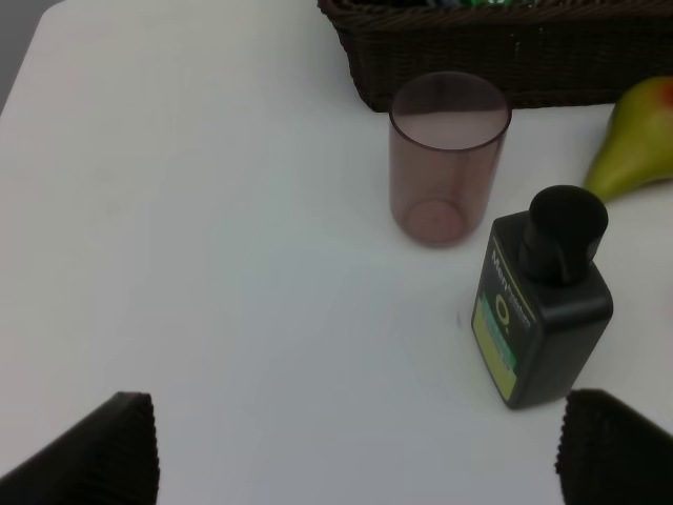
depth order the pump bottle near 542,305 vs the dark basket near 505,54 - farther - the dark basket
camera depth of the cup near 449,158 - 0.337 metres
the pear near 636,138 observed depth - 0.399 metres
